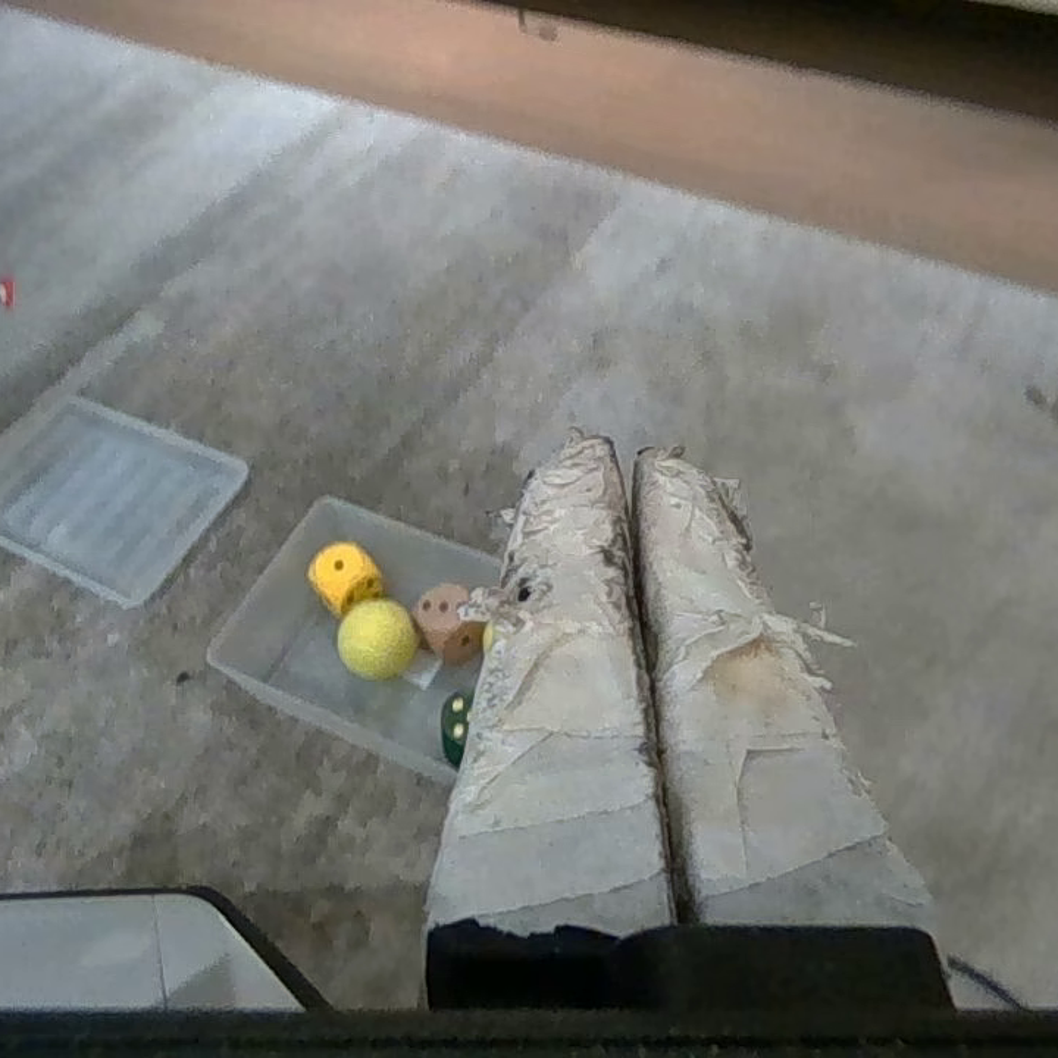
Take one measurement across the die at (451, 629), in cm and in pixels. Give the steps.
Real size ≈ 6.7 cm
Endpoints: (432, 588), (466, 660)
Size in the image = √((466 − 432)² + (660 − 588)²) = 80 px
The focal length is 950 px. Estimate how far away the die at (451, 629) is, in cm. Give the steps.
Depth = focal length × real size ÷ size in the image = 950 × 6.7 ÷ 80 = 79.6 cm
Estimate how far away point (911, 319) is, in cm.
98.9
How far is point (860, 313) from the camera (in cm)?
100.3
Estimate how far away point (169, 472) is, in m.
0.98
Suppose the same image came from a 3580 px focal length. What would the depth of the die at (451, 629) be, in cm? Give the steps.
Depth = focal length × real size ÷ size in the image = 3580 × 6.7 ÷ 80 = 299.8 cm
